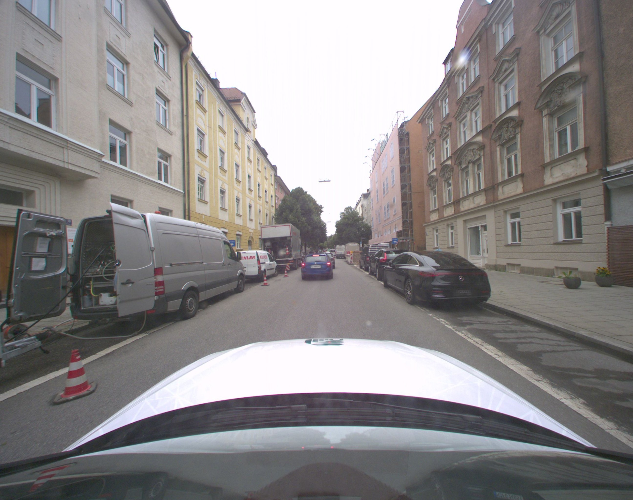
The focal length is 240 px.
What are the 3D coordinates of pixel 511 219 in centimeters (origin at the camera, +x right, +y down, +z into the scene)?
(996, -148, 1242)

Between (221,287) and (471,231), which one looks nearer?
(221,287)

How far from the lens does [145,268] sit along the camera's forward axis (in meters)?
4.67

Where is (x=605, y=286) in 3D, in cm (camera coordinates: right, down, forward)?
(881, 115, 734)

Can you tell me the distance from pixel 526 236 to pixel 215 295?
539 inches

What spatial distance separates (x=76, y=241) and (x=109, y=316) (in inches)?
69.8

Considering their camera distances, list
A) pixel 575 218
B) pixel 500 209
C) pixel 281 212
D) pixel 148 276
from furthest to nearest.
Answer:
pixel 281 212 > pixel 500 209 > pixel 575 218 > pixel 148 276

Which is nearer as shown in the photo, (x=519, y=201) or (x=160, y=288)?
(x=160, y=288)

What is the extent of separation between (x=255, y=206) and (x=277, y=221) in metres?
6.24

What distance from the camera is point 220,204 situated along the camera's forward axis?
73.2ft

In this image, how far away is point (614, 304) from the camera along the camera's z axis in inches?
217

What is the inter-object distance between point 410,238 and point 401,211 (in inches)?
126

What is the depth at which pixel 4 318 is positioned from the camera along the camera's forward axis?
2.37 m

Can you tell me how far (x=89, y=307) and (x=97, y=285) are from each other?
506mm

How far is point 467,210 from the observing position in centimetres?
1553

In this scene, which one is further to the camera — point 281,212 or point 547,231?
point 281,212

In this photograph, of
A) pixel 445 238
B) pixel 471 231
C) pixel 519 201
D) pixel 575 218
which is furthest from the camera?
pixel 445 238

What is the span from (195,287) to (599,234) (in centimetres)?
1320

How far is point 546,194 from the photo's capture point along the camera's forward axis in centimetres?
1003

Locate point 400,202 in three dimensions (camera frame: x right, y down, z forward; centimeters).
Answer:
(890, -505, 2633)

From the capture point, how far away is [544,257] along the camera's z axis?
10.2 m

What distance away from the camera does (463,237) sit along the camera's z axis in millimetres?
16513

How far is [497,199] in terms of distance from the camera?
13.0 m
